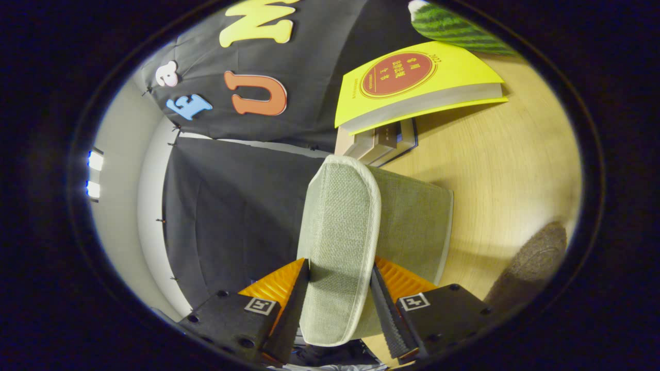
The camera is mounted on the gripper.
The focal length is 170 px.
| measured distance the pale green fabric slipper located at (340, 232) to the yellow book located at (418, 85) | 8.1 inches |
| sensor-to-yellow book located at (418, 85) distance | 5.6 inches |
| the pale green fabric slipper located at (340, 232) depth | 4.4 inches |
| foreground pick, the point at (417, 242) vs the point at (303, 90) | the point at (417, 242) |
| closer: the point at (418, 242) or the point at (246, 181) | the point at (418, 242) |
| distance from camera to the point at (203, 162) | 41.1 inches |
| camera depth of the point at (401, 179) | 5.8 inches |
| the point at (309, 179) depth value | 42.1 inches |
